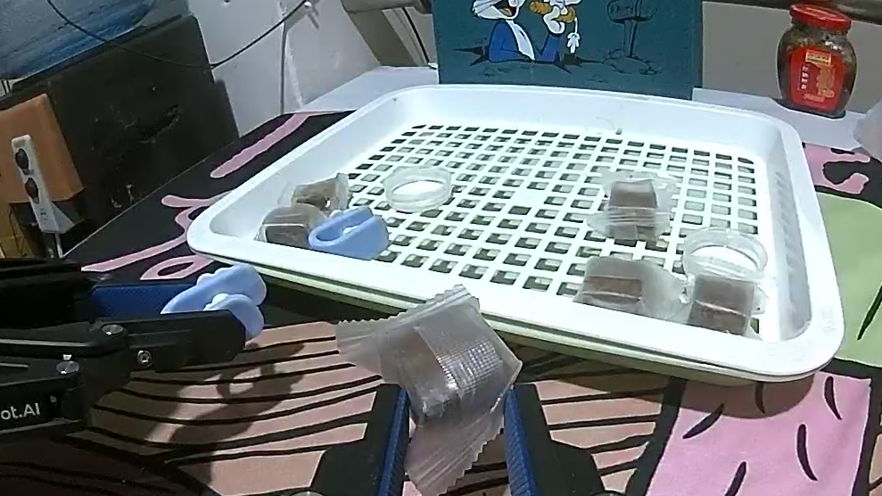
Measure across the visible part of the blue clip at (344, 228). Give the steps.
Actual size ≈ 3.5 cm
Opposite edges: (320, 224), (388, 238)
Size in the image = √((388 - 320)² + (238 - 224)²) = 69 px
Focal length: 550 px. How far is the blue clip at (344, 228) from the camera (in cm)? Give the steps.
Depth = focal length · actual size / size in the image = 550 · 3.5 / 69 = 27.9 cm
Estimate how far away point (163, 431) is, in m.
0.206
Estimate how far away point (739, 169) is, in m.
0.321
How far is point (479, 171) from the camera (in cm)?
35.0
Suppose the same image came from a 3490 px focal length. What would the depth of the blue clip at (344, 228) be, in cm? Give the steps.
Depth = focal length · actual size / size in the image = 3490 · 3.5 / 69 = 177.0 cm
